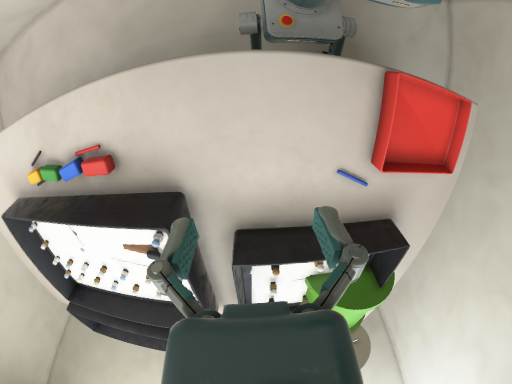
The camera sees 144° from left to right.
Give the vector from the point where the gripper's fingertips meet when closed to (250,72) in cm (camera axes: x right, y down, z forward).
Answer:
(-0.9, -23.3, 20.5)

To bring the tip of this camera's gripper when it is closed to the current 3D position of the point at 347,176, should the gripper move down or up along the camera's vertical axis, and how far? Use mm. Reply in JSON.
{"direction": "up", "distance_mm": 53}

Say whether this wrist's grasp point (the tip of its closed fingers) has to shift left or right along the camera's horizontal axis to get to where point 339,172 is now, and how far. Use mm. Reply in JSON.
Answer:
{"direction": "right", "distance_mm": 189}

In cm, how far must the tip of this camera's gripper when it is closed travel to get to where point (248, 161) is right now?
31.4

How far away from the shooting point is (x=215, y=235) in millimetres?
534

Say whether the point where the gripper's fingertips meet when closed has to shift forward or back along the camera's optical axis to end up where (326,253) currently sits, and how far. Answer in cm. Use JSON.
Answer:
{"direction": "back", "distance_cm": 2.3}

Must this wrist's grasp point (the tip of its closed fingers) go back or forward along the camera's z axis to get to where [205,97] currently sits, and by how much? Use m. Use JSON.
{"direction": "forward", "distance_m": 0.227}

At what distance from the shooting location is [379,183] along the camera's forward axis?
1.516ft

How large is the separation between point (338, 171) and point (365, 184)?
0.293 ft

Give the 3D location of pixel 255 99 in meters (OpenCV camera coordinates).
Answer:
(-0.001, -0.172, 0.352)

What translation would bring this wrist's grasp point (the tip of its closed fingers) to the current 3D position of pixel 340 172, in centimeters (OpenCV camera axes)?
(19.1, -6.2, 31.2)

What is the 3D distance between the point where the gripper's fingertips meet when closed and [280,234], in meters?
0.394

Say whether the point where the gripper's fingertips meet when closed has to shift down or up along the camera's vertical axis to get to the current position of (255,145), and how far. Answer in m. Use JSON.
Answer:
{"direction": "up", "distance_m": 0.111}

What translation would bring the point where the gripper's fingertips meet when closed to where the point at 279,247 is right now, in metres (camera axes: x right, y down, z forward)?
(0.056, 0.112, 0.343)

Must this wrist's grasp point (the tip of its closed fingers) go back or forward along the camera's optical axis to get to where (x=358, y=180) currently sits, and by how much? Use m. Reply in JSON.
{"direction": "forward", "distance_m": 0.325}

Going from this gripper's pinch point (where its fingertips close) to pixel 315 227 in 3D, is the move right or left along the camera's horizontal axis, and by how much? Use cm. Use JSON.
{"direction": "right", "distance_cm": 3.6}

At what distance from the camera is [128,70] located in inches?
11.77

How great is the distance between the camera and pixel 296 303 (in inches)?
30.10
